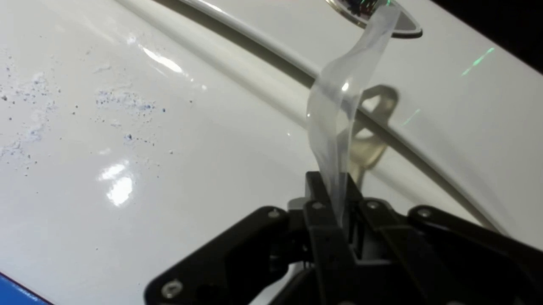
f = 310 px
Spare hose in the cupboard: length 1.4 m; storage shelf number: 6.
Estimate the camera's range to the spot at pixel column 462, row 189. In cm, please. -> 19.4
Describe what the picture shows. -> A black gripper holds a translucent, flexible strip over a shiny white curved surface, with bluish powdery specks scattered on the left.
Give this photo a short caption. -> Gripper at a glossy white basin
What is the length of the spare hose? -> 1.4 m
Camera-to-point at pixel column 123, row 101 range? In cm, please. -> 19.7
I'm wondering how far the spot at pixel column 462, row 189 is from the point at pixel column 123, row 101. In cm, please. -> 21.9
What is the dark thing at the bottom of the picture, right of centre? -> It is a black mechanical gripper with visible screws.
